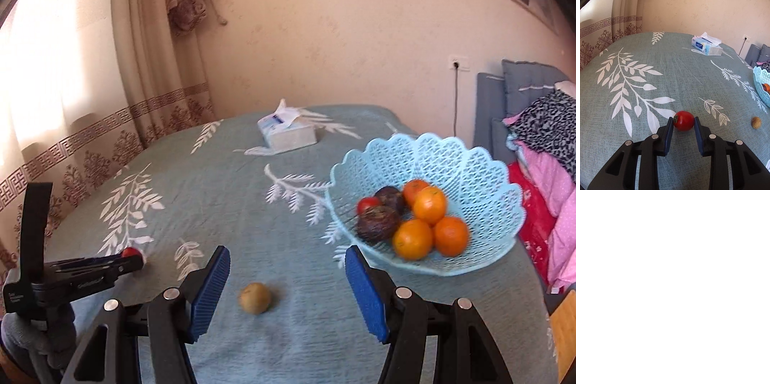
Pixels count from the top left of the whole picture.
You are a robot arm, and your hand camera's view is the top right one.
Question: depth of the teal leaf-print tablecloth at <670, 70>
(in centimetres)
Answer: 22.5 cm.

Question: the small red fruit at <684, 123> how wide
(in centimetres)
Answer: 2.7 cm.

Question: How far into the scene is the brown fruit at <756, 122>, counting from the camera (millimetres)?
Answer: 140 mm.

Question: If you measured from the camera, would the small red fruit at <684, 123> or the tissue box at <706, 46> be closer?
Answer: The small red fruit.

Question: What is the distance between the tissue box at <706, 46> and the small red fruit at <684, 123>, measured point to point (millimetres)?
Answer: 323 mm.

